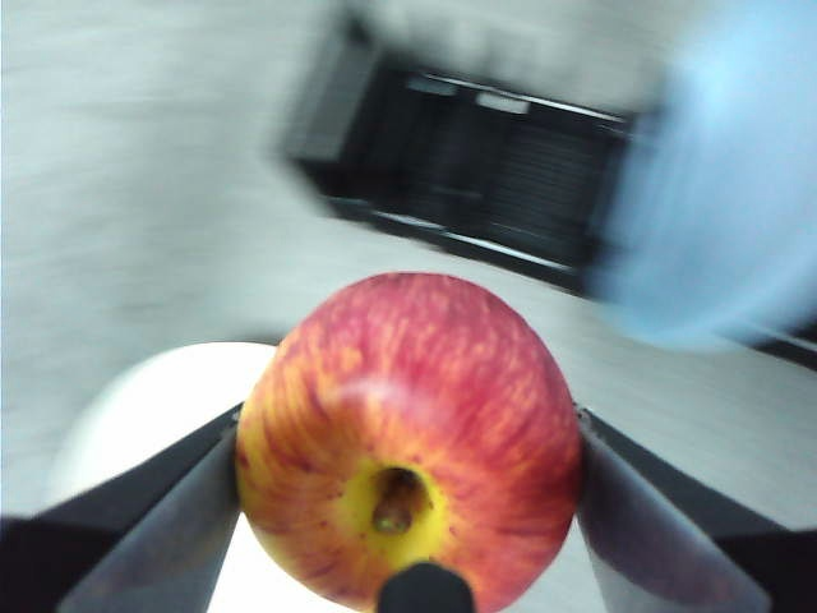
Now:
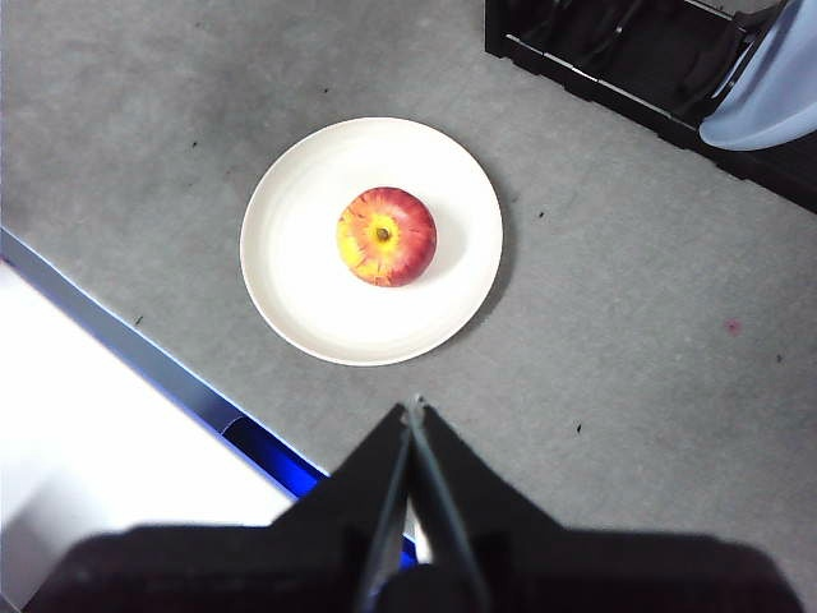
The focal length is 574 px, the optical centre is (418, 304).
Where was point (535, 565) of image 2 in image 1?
on the gripper
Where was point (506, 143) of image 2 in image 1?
hidden
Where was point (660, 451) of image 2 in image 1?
out of view
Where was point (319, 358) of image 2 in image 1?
out of view
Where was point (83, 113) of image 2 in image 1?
out of view
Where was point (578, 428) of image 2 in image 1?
out of view
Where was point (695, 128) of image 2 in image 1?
[593, 280]
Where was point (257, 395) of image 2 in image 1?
out of view
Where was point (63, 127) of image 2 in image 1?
out of view
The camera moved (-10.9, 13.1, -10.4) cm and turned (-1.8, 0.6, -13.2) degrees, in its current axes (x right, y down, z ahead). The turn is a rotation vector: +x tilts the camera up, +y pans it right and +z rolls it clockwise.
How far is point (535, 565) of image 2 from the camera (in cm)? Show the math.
In image 1: it moves with the camera, so can't triangulate
Depth ~ 5.4 cm
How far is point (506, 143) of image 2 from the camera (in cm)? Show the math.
In image 1: hidden, so can't triangulate
Depth ~ 47.1 cm
